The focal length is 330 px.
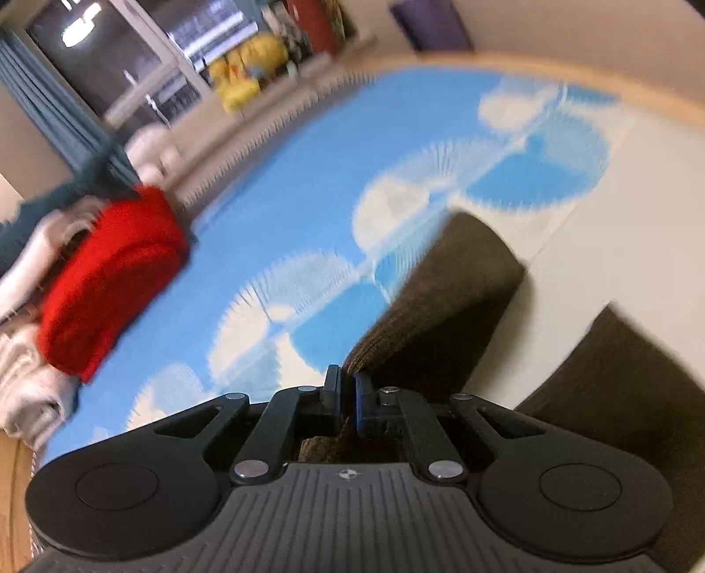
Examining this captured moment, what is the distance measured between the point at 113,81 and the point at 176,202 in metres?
1.22

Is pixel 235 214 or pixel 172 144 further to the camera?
pixel 172 144

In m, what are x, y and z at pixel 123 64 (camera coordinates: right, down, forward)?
(-1.375, -1.406, 1.250)

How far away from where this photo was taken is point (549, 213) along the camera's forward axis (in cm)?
31.5

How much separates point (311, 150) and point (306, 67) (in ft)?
1.89

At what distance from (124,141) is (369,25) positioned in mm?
1601

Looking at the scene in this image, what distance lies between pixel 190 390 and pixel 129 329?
0.48 meters

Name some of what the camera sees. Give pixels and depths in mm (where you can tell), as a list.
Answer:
- pants [445,300]
- red cloth [110,282]: 674 mm

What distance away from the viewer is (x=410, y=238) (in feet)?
1.35

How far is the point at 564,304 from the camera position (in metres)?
0.26

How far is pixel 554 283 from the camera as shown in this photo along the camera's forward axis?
0.890 feet

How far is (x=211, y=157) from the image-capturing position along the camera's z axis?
1.10 meters

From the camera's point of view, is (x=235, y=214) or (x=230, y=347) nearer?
(x=230, y=347)

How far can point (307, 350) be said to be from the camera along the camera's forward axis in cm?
39.7

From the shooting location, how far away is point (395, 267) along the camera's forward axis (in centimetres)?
39.8

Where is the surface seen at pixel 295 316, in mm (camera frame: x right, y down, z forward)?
(-74, 27, 445)

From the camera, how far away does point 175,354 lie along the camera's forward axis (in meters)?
0.57

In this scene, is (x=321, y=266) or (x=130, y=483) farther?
(x=321, y=266)
